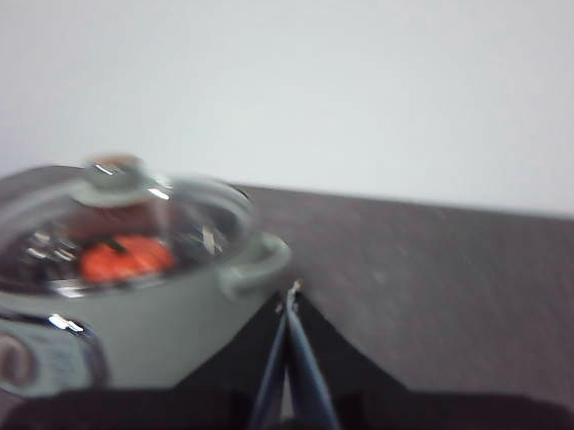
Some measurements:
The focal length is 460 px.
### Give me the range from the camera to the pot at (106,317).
12.2 in

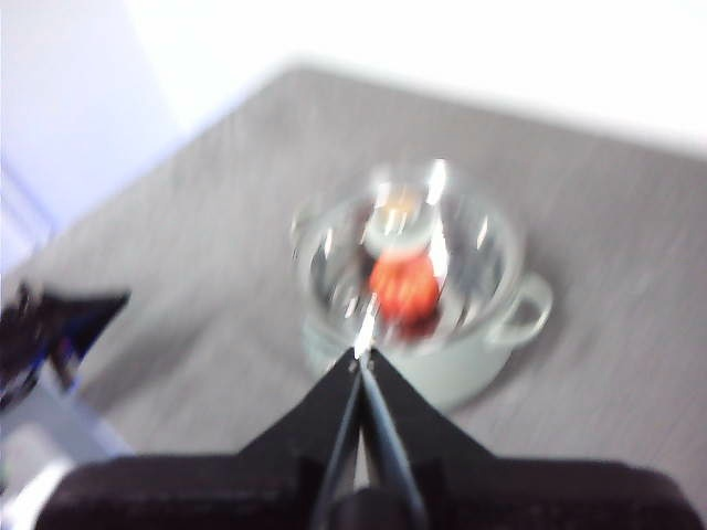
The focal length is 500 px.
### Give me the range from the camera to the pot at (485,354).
18.9 in

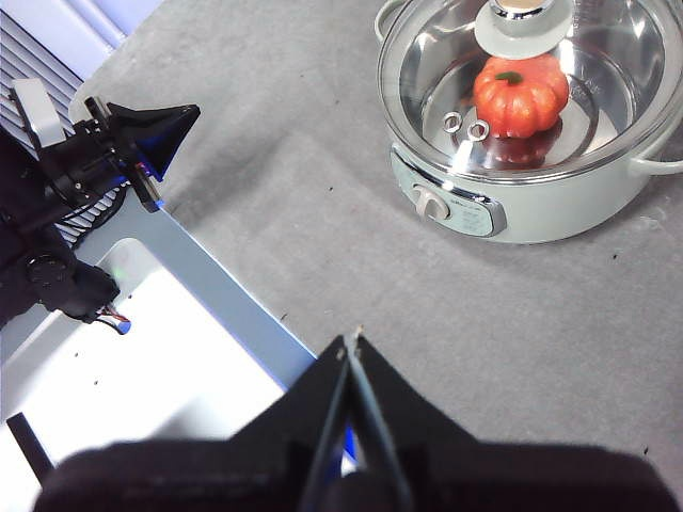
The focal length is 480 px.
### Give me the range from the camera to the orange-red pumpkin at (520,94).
16.1 in

